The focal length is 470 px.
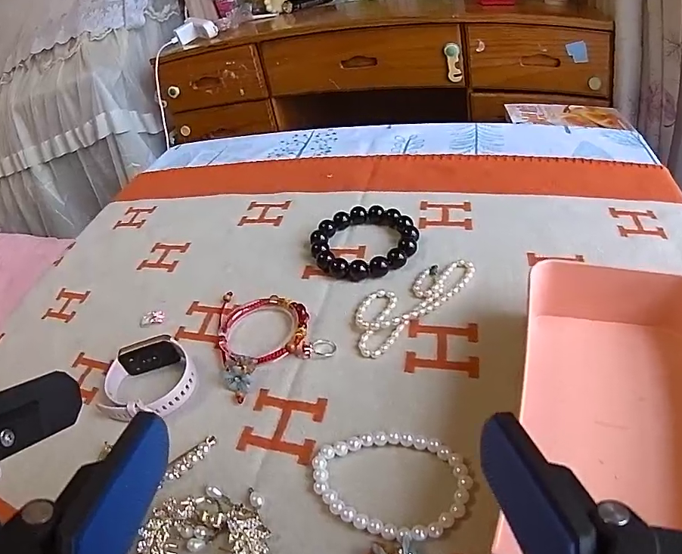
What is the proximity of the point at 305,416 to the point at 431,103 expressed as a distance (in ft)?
3.131

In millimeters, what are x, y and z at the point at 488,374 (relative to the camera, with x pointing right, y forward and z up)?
(88, 261, -57)

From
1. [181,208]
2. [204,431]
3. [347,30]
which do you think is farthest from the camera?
[347,30]

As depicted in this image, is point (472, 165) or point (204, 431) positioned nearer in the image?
point (204, 431)

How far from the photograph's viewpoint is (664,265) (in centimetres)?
29.8

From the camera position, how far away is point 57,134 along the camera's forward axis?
125.4cm

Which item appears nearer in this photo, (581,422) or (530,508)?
(530,508)

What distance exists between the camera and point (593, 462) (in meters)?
0.200

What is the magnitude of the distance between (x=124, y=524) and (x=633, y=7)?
1.093 metres

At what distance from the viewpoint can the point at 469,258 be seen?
0.345m

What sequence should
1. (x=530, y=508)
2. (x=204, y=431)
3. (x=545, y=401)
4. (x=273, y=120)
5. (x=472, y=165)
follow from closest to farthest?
(x=530, y=508), (x=545, y=401), (x=204, y=431), (x=472, y=165), (x=273, y=120)

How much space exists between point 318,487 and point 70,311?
0.306 metres

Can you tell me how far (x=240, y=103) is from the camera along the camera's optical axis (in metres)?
1.152

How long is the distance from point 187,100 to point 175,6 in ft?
1.322

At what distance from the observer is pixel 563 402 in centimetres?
23.2

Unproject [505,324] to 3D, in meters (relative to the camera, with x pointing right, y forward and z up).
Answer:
(0.108, 0.288, -0.031)

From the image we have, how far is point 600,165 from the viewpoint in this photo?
1.380 ft

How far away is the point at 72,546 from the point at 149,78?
146.7 centimetres

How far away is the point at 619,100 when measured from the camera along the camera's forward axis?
0.842 metres

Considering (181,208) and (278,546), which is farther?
(181,208)

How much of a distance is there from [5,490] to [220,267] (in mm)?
257

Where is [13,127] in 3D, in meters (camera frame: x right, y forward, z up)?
(-1.154, 1.281, 0.546)

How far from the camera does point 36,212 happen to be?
4.806 ft
